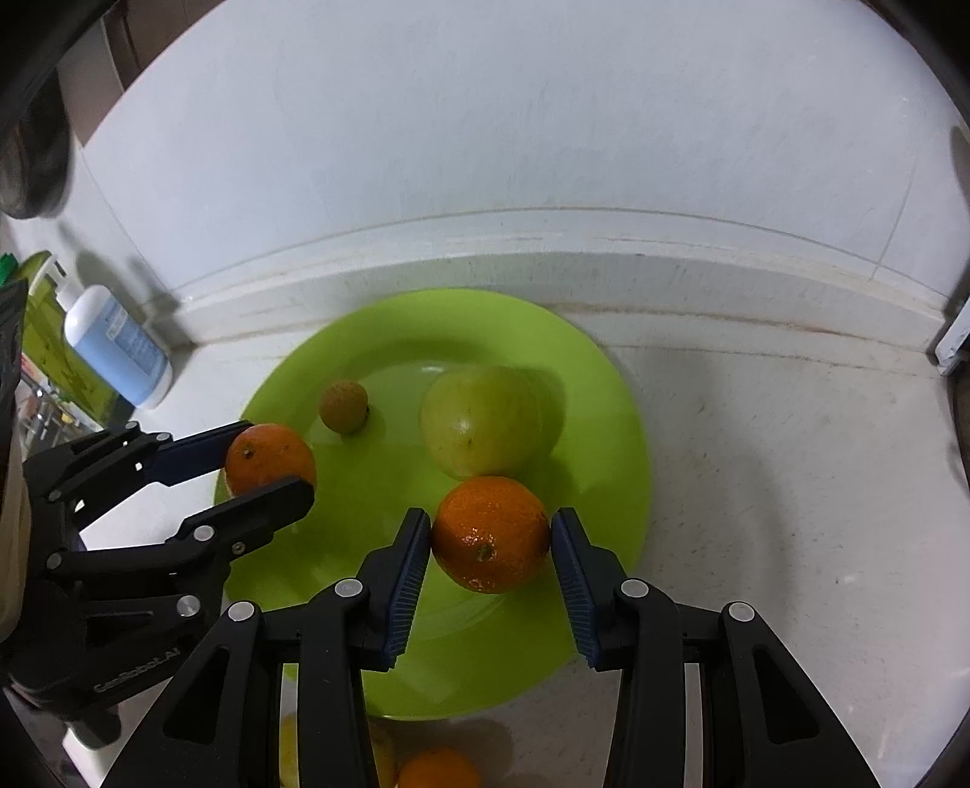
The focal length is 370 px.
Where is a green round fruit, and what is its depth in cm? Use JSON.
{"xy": [479, 414], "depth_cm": 13.3}
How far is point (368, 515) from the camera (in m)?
0.16
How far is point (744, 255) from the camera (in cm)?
16.4
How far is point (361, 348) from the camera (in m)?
0.21
